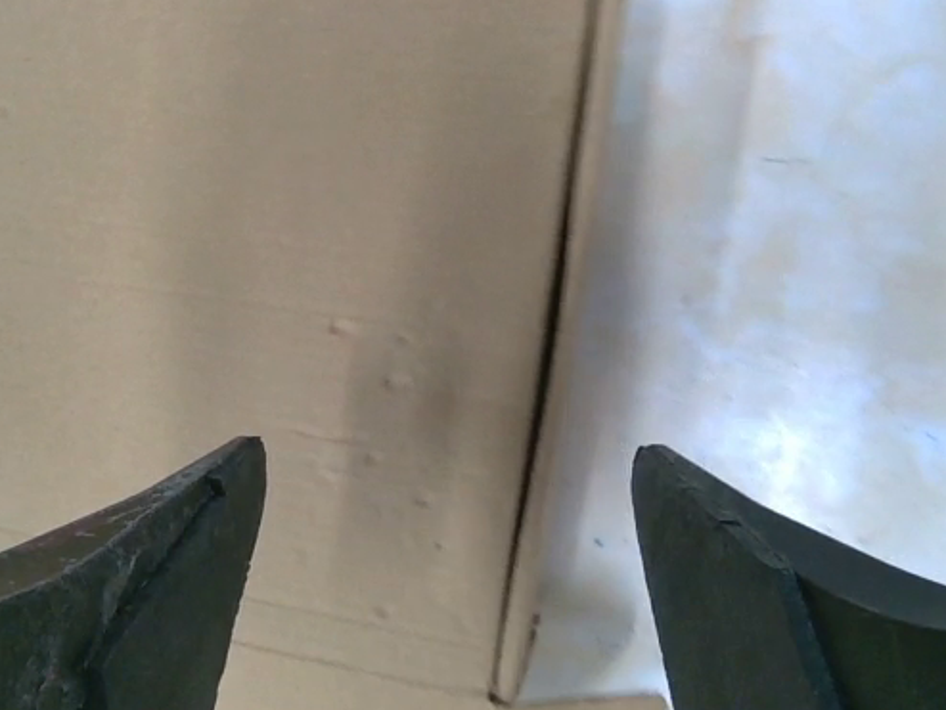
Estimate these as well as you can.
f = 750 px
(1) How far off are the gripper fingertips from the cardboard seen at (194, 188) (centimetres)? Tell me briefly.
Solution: I estimate 10.6 cm.
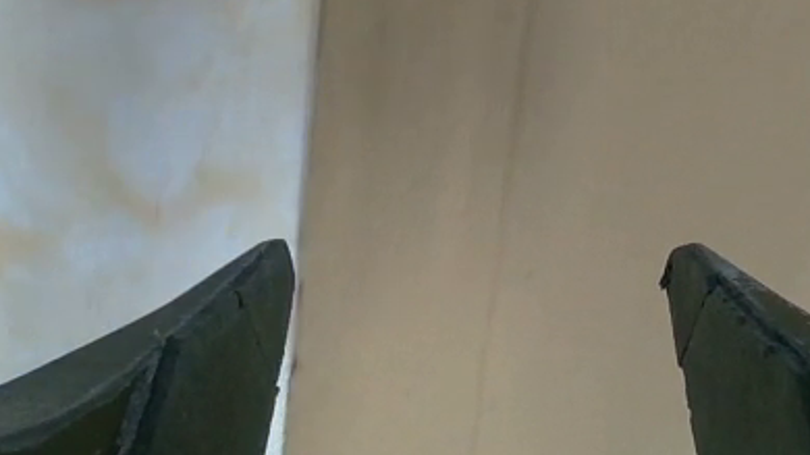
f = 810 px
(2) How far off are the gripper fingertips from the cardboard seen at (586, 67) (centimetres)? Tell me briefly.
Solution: I estimate 10.7 cm.
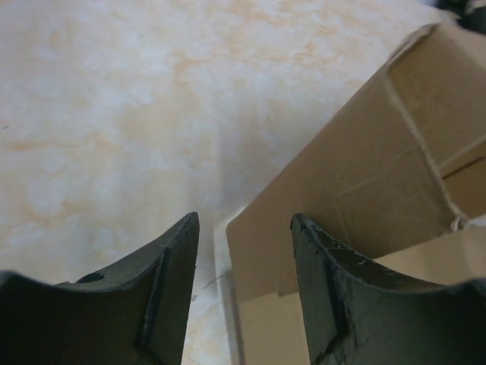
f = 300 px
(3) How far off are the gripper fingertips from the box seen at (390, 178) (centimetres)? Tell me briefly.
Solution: I estimate 6.9 cm.
